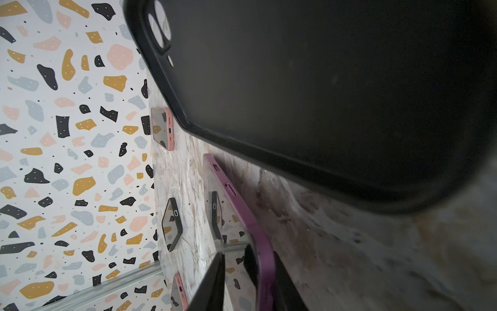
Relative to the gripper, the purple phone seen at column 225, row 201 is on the left.
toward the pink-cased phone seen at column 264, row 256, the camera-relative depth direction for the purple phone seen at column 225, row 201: closer
